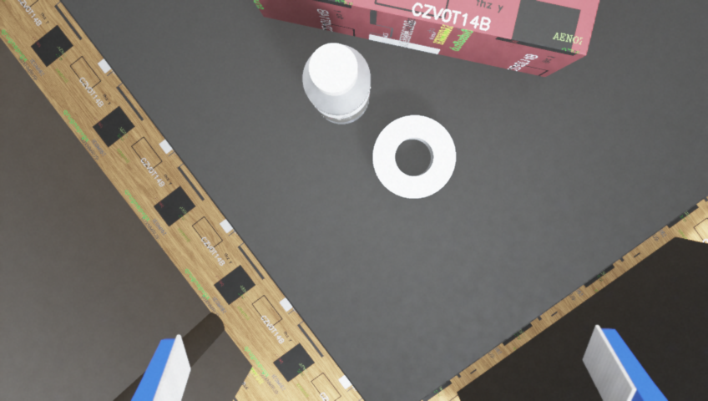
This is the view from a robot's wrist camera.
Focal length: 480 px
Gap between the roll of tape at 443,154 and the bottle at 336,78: 2.2cm
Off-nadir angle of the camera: 4°
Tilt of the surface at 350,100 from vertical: 26°
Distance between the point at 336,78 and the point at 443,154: 13.0cm
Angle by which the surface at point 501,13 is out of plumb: 90°
